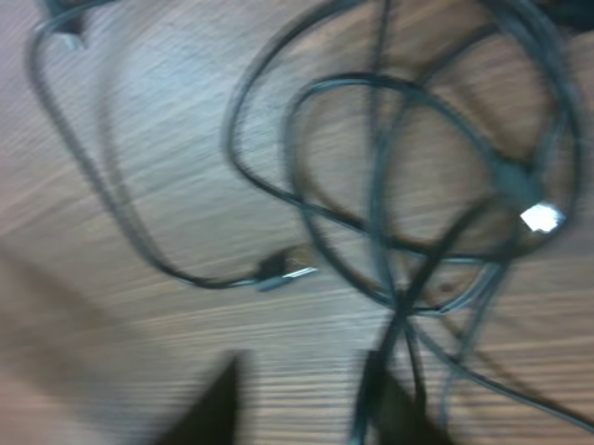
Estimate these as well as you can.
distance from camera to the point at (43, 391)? 339 millimeters
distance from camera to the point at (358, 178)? 143 millimeters
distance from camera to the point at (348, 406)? 198 millimeters
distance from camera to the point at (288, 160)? 151 millimeters
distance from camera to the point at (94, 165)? 195 millimeters
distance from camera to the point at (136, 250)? 210 millimeters
